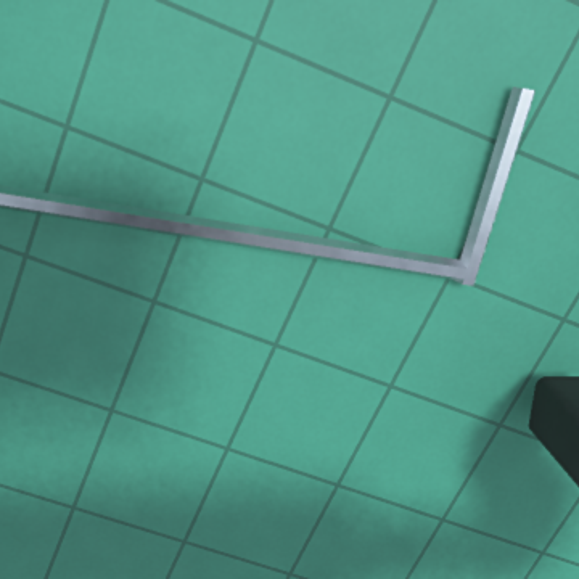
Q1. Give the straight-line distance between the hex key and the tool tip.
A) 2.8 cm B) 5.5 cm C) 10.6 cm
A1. A

